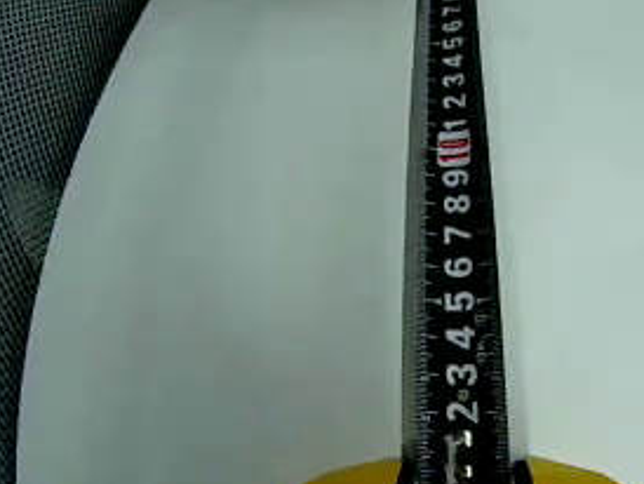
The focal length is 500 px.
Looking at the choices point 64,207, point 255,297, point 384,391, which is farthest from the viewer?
point 64,207

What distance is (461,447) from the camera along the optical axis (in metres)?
0.106

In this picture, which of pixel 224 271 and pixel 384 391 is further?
pixel 224 271

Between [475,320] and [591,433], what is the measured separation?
5.0cm

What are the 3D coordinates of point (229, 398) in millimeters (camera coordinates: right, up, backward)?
(-30, -47, -147)

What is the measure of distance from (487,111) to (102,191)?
15.4cm

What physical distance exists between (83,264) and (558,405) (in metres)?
0.172

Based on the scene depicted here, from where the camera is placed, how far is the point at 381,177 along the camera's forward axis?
0.536ft

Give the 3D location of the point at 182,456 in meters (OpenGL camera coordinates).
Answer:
(-0.047, -0.066, -0.143)

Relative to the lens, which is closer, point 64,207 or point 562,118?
point 562,118

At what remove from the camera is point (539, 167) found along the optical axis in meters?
0.152

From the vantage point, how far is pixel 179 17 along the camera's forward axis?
22.5cm

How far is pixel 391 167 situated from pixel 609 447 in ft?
0.368

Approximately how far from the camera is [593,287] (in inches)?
5.23

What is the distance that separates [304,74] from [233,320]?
9.8 cm

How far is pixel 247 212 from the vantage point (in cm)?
17.0

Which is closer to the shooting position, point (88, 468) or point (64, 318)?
point (88, 468)

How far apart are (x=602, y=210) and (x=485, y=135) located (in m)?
0.046

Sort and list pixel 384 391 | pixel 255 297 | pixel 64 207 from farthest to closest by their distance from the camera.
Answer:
pixel 64 207
pixel 255 297
pixel 384 391

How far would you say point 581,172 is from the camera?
0.484 feet

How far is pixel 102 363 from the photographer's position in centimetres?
16.2

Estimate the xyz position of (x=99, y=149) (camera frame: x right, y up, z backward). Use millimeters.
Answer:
(-99, 37, -200)

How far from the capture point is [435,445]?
107mm
